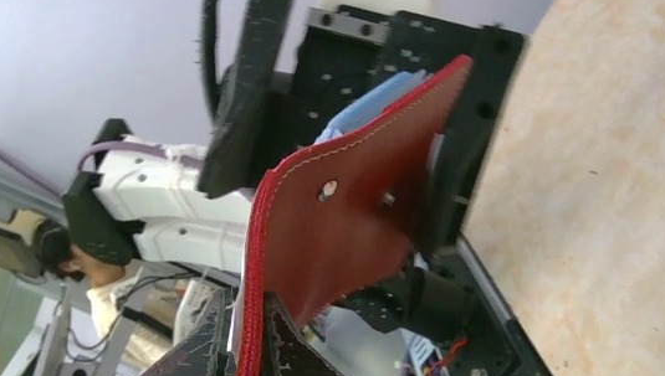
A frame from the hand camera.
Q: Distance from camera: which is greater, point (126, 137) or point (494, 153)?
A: point (494, 153)
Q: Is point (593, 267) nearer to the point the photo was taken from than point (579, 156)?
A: yes
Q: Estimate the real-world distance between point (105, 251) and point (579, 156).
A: 44.9 cm
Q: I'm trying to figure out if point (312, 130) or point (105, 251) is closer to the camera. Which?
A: point (312, 130)
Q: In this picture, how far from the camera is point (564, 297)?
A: 44.8 cm
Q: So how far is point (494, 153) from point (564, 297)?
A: 24.2 cm
